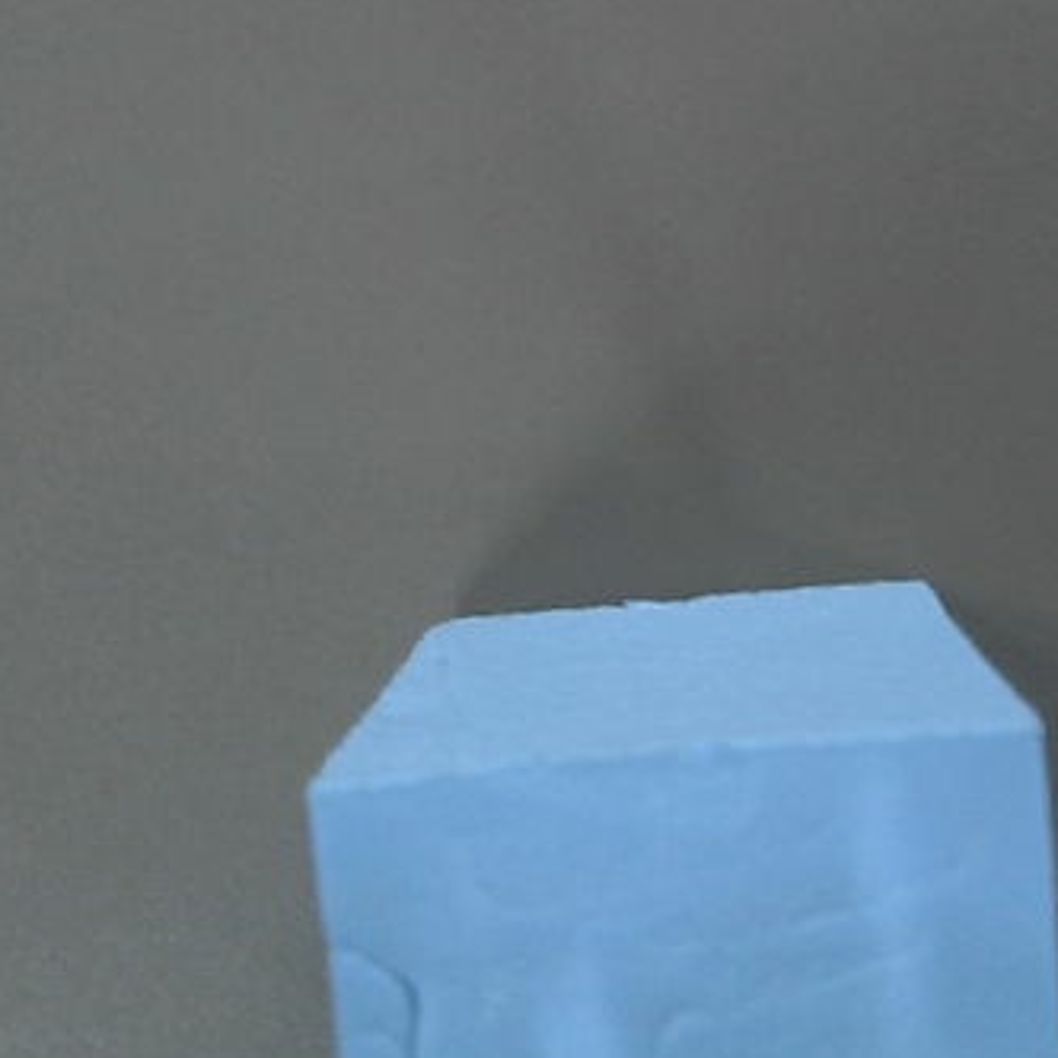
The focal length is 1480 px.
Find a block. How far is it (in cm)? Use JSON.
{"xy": [696, 849], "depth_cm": 12.0}
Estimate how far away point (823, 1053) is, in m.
0.120
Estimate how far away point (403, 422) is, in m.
0.179
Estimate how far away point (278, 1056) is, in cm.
18.2
